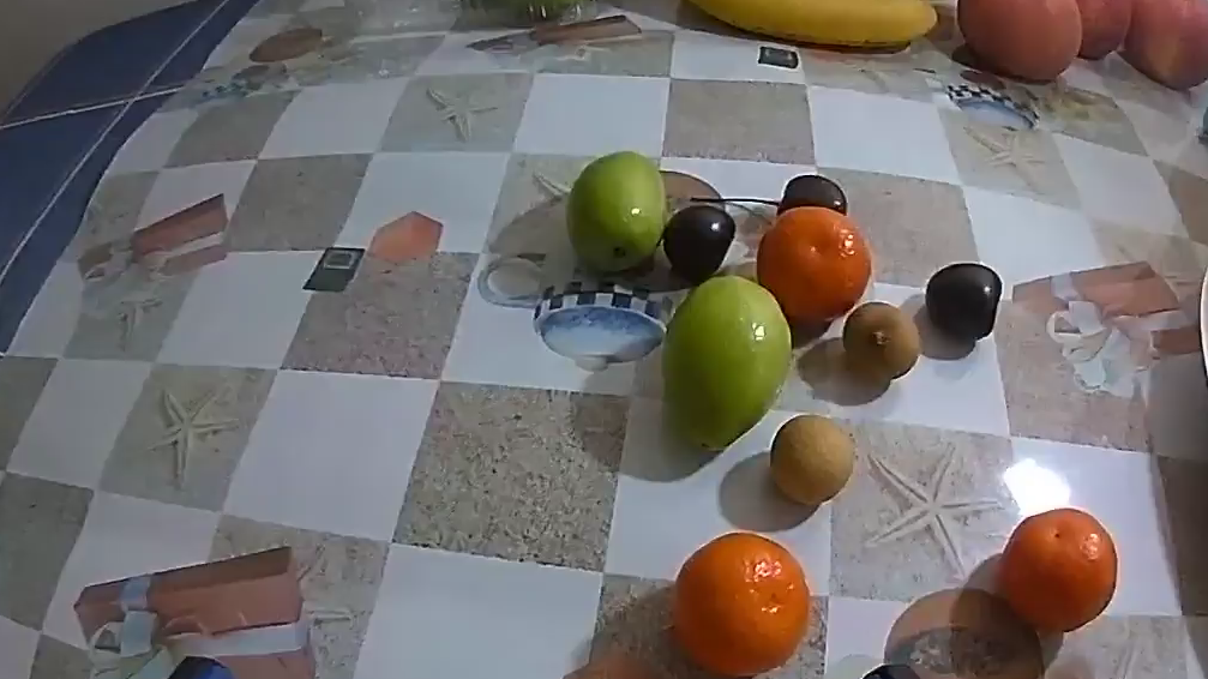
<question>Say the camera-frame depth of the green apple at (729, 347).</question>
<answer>8 inches</answer>
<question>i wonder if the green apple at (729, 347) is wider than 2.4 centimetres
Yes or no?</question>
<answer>yes</answer>
